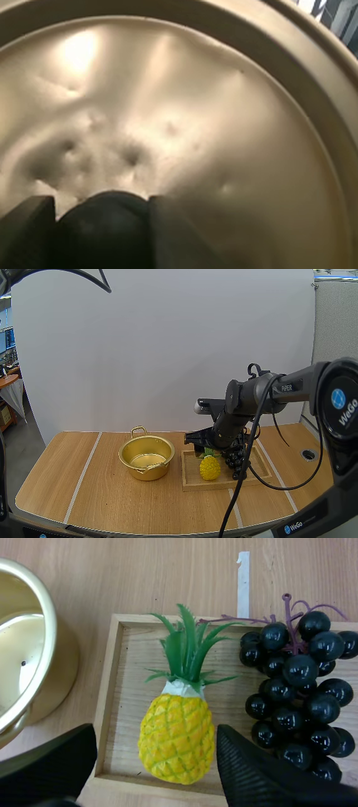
Quick one: depth of the point at x=127, y=117 (inches)? A rough figure will do. Tell me briefly. -> I'd estimate 6 in.
What's the z-distance of the point at x=27, y=110 from the camera (inches)? A rough figure will do. Tell me briefly. -> Somewhere near 6 in.
Estimate depth: the lid @ x=120, y=84. (in inches) A rough figure will do. Tell me briefly. -> Somewhere near 6 in.
